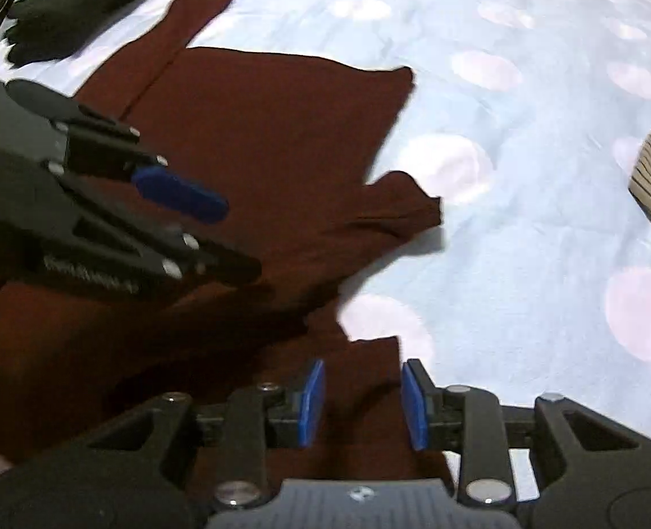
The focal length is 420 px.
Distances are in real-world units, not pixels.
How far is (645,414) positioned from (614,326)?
6.1 cm

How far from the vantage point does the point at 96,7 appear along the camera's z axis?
18.97 inches

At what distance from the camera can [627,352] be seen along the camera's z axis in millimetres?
211

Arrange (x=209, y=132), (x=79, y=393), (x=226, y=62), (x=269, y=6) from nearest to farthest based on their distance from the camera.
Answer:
1. (x=79, y=393)
2. (x=209, y=132)
3. (x=226, y=62)
4. (x=269, y=6)

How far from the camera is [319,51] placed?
0.403 m

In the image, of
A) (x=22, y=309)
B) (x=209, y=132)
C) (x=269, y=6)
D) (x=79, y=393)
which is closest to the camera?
(x=79, y=393)

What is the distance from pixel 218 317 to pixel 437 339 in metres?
0.127

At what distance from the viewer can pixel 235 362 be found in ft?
0.774

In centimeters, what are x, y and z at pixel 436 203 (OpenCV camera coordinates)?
(7.0, -3.9, 26.1)

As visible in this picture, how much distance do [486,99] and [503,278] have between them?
7.23 inches

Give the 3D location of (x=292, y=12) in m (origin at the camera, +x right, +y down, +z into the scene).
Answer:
(-0.047, -0.311, 0.463)

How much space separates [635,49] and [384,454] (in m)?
0.555

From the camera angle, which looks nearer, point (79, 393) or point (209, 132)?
point (79, 393)

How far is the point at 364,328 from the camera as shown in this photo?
9.70 inches

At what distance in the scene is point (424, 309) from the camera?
24.7cm

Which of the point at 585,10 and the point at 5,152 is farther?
the point at 585,10

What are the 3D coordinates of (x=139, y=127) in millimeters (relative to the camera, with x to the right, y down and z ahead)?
(-177, -127, 360)

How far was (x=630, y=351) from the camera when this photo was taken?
0.693ft

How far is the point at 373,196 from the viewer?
0.280 m

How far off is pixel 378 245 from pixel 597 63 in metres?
0.360

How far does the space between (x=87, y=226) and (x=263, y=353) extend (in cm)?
13.0

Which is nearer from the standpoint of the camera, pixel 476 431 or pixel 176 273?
pixel 476 431

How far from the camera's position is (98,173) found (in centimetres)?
20.4
